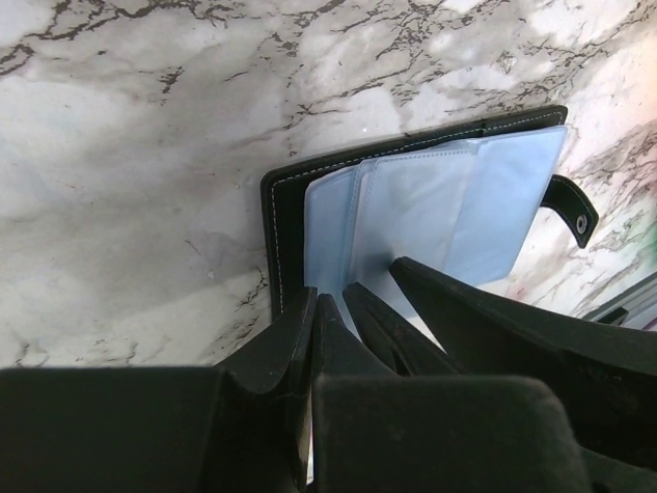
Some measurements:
Which lies at the greater depth: the surface at <20, 60> or the surface at <372, 116>?
the surface at <372, 116>
From the viewpoint of this shot, is the surface at <583, 283> under 0.15 metres away?
no
Farther one, the surface at <636, 175> or the surface at <379, 142>?
The surface at <636, 175>, I'd say.
distance from camera to the surface at <569, 129>?
It's about 0.215 metres away.
Estimate how far from the lens the surface at <470, 456> is.
It's about 0.029 metres away.
